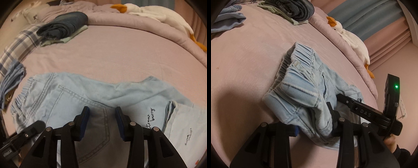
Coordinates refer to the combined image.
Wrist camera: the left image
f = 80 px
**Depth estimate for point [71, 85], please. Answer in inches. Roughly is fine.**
5 inches.

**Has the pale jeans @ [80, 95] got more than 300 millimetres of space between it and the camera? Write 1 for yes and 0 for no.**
0

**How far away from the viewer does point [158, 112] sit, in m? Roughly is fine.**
0.10 metres.

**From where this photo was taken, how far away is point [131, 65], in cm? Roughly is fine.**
16 centimetres.

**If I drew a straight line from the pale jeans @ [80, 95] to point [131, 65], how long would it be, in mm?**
122 millimetres.

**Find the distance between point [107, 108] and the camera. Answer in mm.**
112 millimetres.

